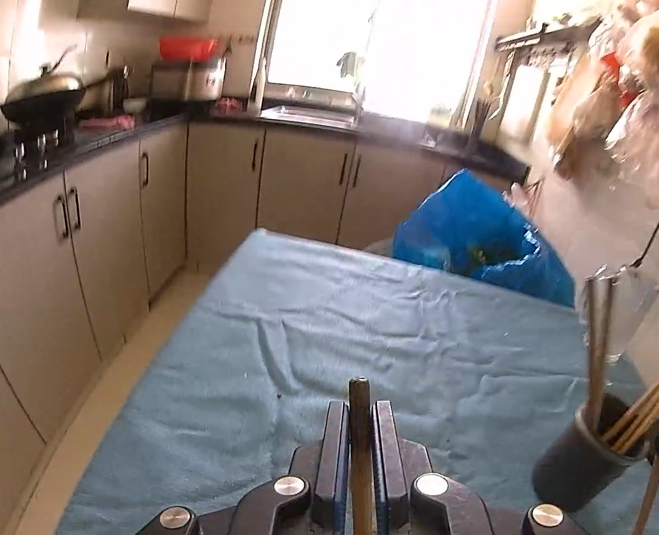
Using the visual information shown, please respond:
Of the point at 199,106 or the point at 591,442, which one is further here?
the point at 199,106

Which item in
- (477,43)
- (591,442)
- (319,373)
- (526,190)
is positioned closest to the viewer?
(591,442)

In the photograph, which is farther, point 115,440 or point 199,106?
point 199,106

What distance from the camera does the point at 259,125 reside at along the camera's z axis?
1.437m

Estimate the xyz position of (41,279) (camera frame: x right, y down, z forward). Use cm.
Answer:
(-77.5, 0.1, 77.7)

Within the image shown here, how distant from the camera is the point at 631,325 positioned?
1.477ft

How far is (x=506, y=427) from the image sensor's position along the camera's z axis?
0.342 m

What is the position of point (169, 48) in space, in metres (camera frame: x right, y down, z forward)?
(-0.815, -1.125, 1.517)

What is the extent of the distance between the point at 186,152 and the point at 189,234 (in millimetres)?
414

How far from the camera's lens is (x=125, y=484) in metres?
0.225

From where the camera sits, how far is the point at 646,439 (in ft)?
0.699

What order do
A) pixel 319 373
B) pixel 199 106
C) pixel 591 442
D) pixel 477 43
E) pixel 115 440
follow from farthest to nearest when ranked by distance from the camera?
1. pixel 477 43
2. pixel 199 106
3. pixel 319 373
4. pixel 115 440
5. pixel 591 442

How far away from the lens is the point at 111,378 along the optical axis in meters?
1.143

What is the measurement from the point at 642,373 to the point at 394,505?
81.3 centimetres

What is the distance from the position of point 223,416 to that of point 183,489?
3.27 inches

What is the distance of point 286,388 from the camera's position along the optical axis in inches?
13.85

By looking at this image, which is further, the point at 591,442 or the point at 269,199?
the point at 269,199

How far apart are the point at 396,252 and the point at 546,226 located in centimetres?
71.3

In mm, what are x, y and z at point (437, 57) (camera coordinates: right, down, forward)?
(553, -1172, 1747)

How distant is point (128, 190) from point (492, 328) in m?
1.196

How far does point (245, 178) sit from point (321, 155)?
0.344 m

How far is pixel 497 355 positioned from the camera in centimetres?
44.9

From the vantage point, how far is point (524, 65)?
1.411m
